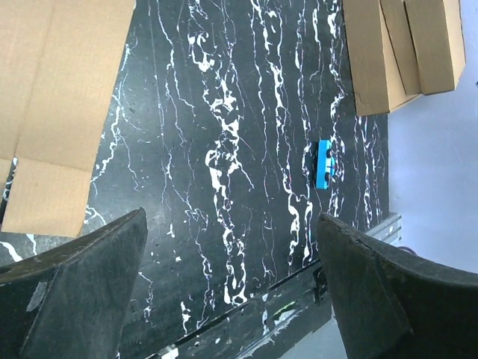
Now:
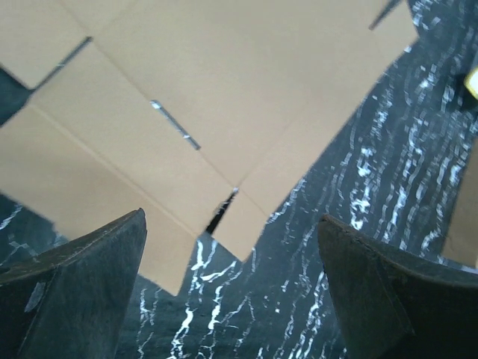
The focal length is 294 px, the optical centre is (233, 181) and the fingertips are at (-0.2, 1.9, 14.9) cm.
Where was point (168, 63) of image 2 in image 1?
out of view
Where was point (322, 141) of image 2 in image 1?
[112, 49]
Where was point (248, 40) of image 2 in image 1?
out of view
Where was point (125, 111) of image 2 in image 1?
out of view
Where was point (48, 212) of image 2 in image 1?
out of view
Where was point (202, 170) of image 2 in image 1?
out of view
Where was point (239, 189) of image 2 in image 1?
[19, 158]
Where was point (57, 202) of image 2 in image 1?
out of view
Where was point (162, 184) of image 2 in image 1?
out of view
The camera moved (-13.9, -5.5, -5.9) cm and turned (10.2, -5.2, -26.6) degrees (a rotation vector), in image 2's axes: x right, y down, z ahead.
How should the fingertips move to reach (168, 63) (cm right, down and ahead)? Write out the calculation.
Same point in image 1: out of view, so can't triangulate
Estimated depth ~ 24.2 cm
Right of the camera = (x - centre x) * depth / focal length = (168 - 233) * 24.2 / 294 = -5.4 cm
Down from the camera = (y - centre y) * depth / focal length = (63 - 181) * 24.2 / 294 = -9.7 cm
Offset = (right, down, depth) - fingertips = (-5.4, -9.7, 24.2) - (-0.2, 1.9, 14.9) = (-5.2, -11.6, 9.3) cm
Between the fingers? no
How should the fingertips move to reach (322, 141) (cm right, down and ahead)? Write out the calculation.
Same point in image 1: (112, 49)
Lens distortion: small
With the camera's turn undone = (112, 49) rotated by (-10.2, 5.2, 26.6) degrees = (202, 79)
Disparity in x = 202 - 322 = -120 px
Pixels from centre = 202 - 233 = -31 px
Depth = (focal length * move right - pixels from centre * move ahead) / disparity = (294 * (-13.9) - (-31) * (-5.9)) / (-120) = (-4086.6 - 182.9) / (-120) = -4269.5 / (-120) = 35.6 cm
Right of the camera = (x - centre x) * depth / focal length = (322 - 233) * 35.6 / 294 = 10.8 cm
Down from the camera = (y - centre y) * depth / focal length = (141 - 181) * 35.6 / 294 = -4.8 cm
Offset = (right, down, depth) - fingertips = (10.8, -4.8, 35.6) - (-0.2, 1.9, 14.9) = (11.0, -6.7, 20.7) cm
Between the fingers? no
